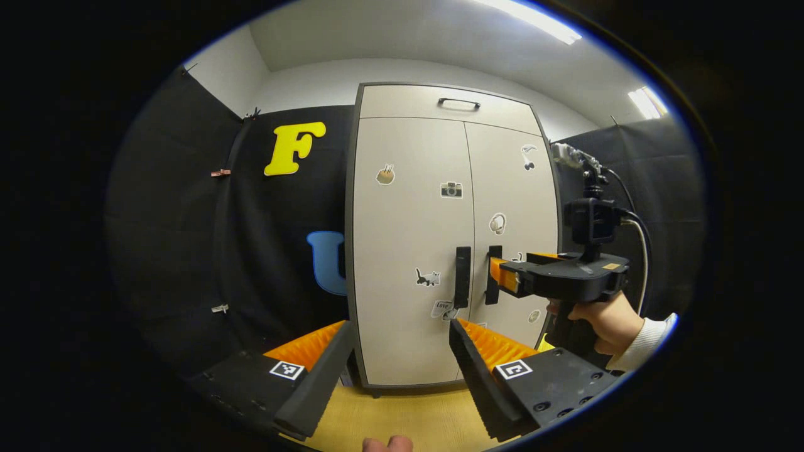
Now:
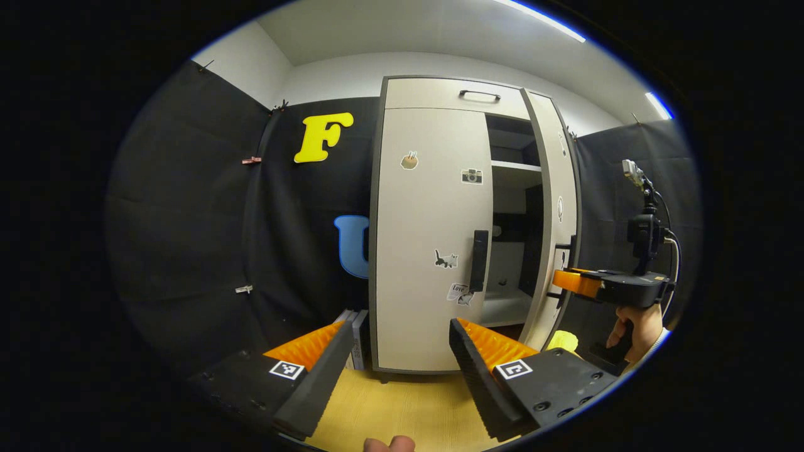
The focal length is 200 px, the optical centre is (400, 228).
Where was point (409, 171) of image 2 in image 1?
[385, 185]
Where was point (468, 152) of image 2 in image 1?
[447, 165]
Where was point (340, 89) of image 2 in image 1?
[314, 97]
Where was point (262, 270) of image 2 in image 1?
[237, 289]
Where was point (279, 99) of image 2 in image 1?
[251, 107]
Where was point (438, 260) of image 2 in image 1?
[420, 278]
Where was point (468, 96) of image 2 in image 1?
[447, 105]
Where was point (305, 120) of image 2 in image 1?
[276, 130]
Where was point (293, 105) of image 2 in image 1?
[264, 113]
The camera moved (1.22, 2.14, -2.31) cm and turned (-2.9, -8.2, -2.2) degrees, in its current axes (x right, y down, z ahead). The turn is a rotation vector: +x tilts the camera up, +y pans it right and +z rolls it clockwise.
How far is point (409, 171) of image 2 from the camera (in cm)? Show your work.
Match in image 1: (385, 185)
Lens distortion: too large to triangulate
Estimated depth ≈ 42.8 cm
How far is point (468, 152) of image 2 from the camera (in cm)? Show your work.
Match in image 1: (447, 165)
Lens distortion: too large to triangulate
Estimated depth ≈ 41.1 cm
